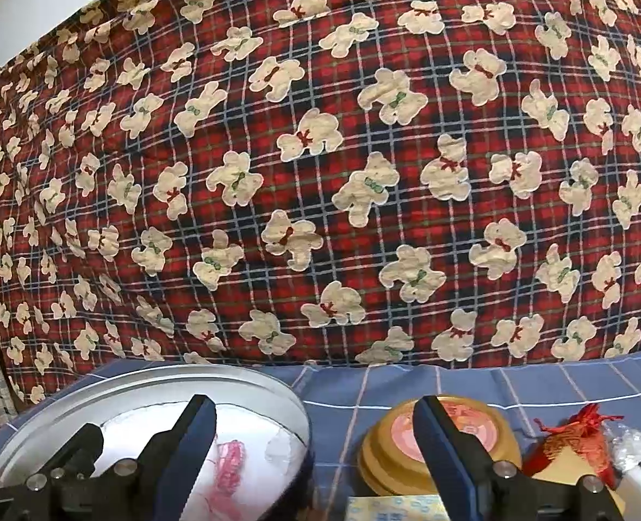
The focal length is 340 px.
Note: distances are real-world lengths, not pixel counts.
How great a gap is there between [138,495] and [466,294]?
1.270 feet

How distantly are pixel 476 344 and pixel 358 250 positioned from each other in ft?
0.643

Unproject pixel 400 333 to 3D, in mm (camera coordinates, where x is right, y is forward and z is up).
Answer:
(100, 399, -89)

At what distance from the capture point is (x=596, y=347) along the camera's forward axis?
13.74 inches

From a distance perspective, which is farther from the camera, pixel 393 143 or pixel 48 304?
pixel 48 304

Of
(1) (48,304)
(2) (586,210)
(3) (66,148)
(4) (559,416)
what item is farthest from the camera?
(1) (48,304)

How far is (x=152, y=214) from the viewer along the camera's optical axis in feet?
1.391

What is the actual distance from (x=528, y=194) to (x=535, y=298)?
0.430 feet

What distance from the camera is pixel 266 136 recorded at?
14.91 inches

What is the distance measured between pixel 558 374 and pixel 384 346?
0.238 metres

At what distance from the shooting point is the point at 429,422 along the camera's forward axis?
0.092m

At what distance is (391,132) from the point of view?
1.147 ft

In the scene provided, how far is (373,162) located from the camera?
360 mm

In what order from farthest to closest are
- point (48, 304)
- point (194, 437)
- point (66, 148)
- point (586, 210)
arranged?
1. point (48, 304)
2. point (66, 148)
3. point (586, 210)
4. point (194, 437)

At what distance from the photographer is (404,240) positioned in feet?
1.225

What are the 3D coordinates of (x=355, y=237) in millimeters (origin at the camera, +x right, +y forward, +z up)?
(40, 382, 27)

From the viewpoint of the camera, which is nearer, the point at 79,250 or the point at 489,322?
the point at 489,322

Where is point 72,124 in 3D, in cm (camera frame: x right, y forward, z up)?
(-43.0, 43.6, 26.2)

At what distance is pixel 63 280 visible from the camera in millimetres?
542

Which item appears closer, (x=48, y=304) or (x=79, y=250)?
(x=79, y=250)

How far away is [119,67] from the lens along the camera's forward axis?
431 millimetres

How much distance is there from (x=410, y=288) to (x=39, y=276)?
745mm

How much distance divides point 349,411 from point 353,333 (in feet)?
0.361
